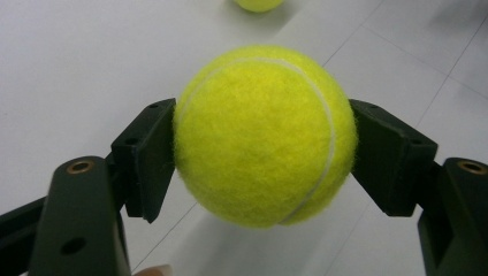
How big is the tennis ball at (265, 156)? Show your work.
True size ≈ 6.5 cm
Endpoints: (265, 46), (265, 227)
Size in the image = 227 - 46 = 181 px
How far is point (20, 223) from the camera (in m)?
0.07
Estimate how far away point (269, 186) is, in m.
0.08
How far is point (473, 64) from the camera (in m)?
0.24
